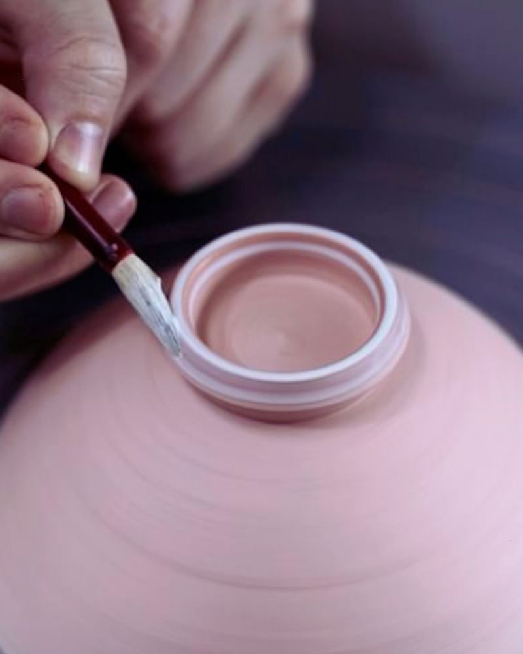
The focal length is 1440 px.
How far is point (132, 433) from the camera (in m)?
0.345
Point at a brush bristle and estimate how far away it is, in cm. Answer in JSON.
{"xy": [148, 300], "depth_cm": 33.2}
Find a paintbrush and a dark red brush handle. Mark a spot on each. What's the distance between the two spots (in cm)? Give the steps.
Paintbrush: pixel (119, 263), depth ~ 33.7 cm
Dark red brush handle: pixel (89, 225), depth ~ 34.2 cm
Gap in the image plane ~ 1.2 cm
Depth gap = 34.2 - 33.7 = 0.5 cm
Total distance = sqrt(gap in the image plane**2 + depth gap**2) = sqrt(1.2**2 + 0.5**2) = 1.3 cm
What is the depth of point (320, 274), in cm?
36.4
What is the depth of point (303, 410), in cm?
33.0
